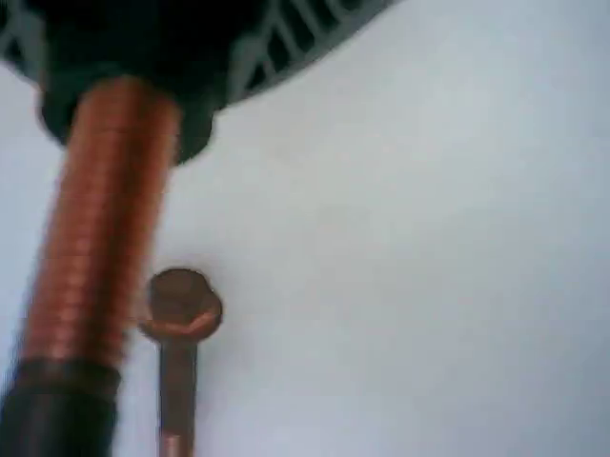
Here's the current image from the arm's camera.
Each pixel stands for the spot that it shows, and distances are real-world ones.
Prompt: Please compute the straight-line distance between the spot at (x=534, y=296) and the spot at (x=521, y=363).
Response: 3.3 cm.

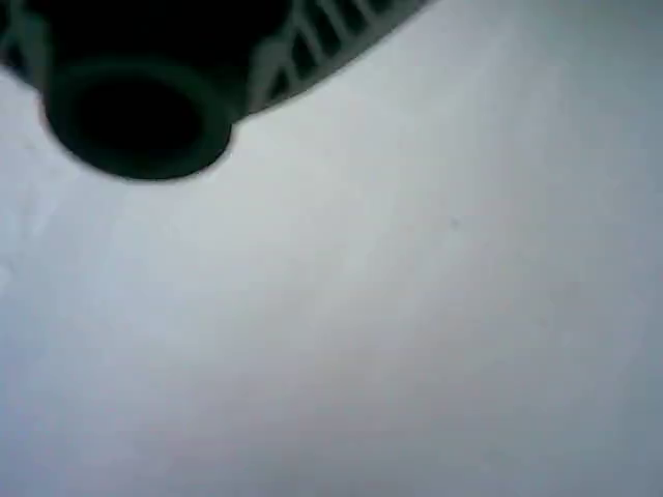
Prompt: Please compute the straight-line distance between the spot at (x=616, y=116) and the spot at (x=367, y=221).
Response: 17.4 cm.

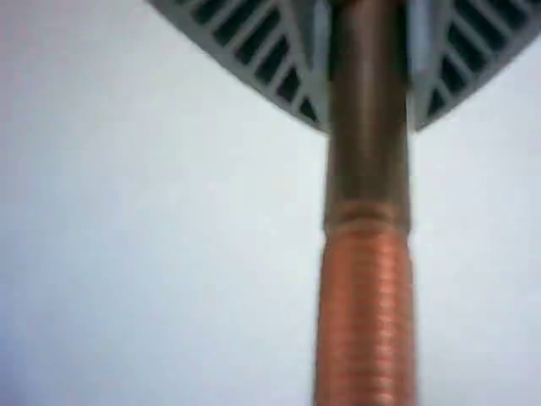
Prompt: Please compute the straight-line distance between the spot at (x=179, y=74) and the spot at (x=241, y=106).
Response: 2.7 cm.

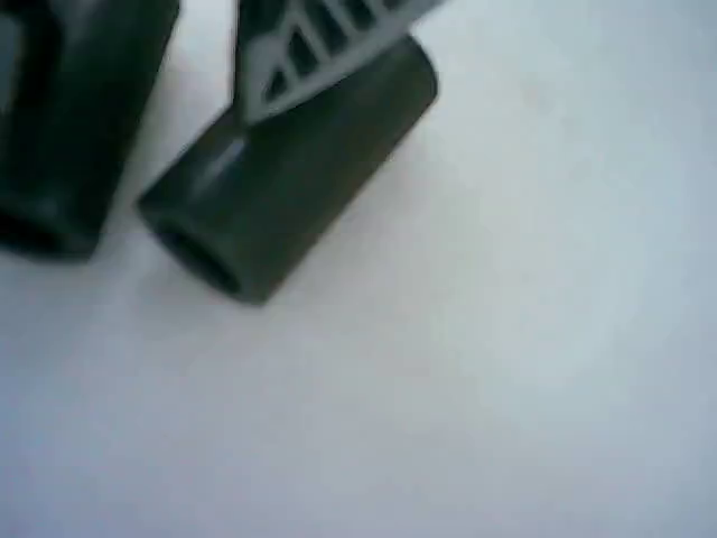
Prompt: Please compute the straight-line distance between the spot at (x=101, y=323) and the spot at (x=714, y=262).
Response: 20.7 cm.

